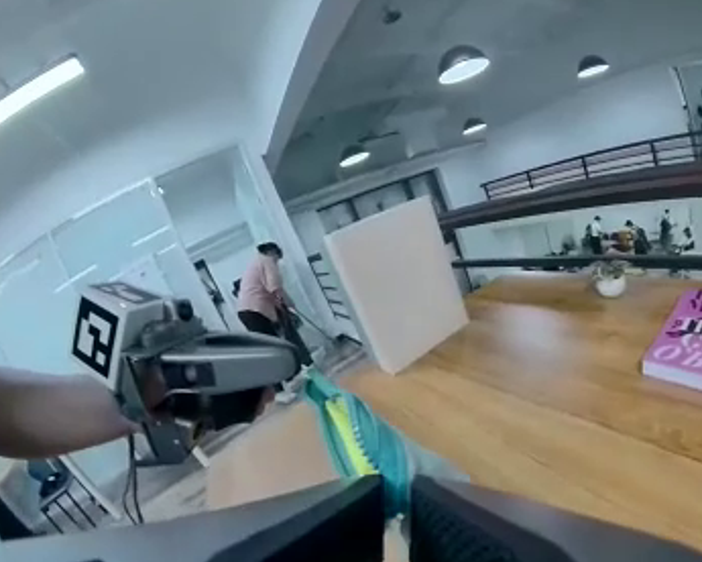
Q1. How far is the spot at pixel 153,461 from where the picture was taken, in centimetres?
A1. Looks like 23.1 cm.

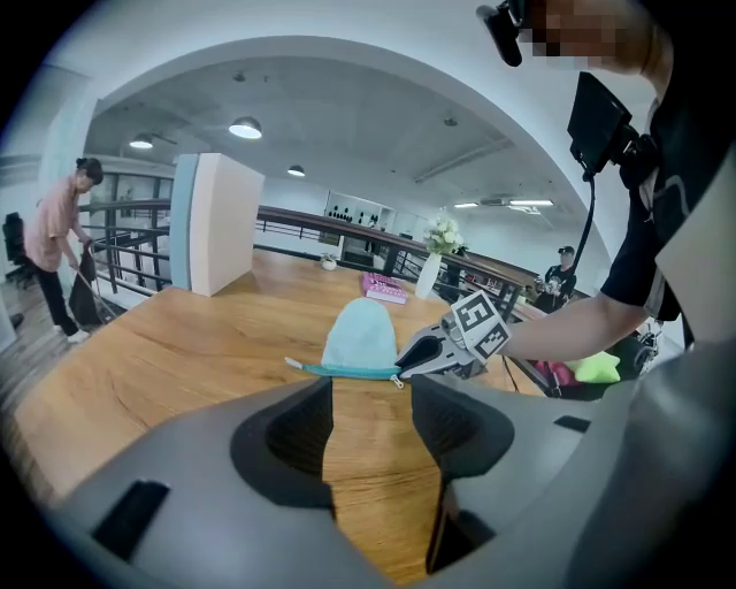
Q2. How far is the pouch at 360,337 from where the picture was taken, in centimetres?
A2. Looks like 32.2 cm.

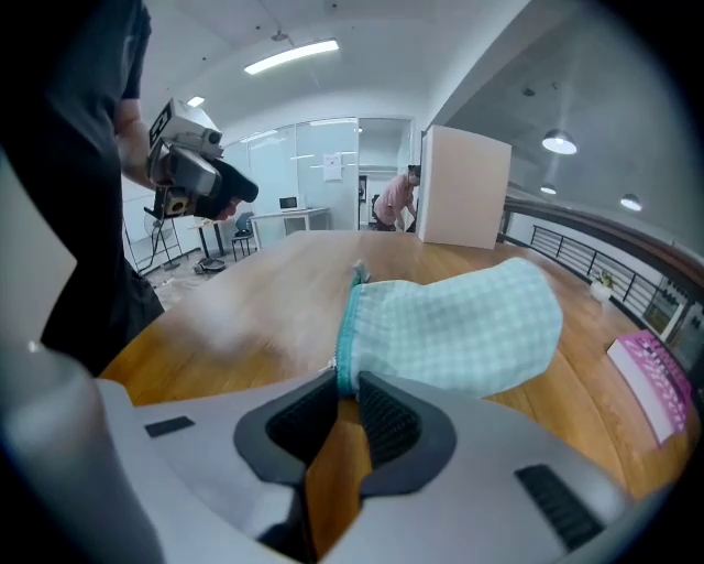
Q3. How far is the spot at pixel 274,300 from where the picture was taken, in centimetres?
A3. Looks like 20.5 cm.

